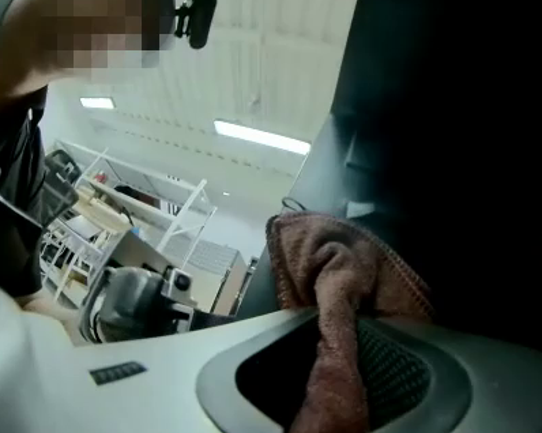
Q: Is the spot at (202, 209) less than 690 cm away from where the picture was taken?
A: Yes
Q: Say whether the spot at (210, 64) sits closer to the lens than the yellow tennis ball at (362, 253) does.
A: This photo doesn't show any yellow tennis ball.
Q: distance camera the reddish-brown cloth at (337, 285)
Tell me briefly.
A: The distance between the lens and the reddish-brown cloth at (337, 285) is 10 cm.
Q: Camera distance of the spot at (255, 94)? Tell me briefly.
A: The camera is separated from the spot at (255, 94) by 225 cm.
